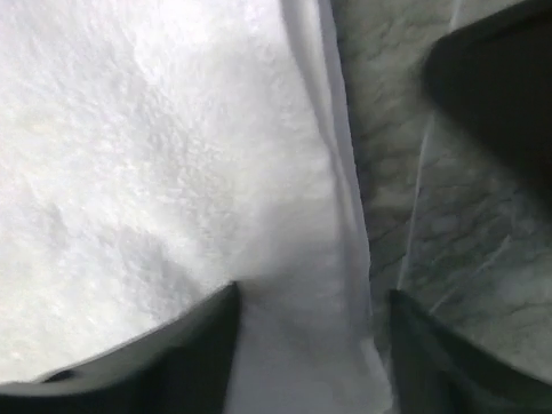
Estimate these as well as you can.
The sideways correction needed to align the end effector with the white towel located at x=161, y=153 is 4.3 cm left.
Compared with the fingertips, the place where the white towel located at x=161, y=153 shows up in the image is higher.
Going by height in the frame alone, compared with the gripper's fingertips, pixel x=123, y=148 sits higher.
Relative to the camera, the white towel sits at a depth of 12.8 cm.
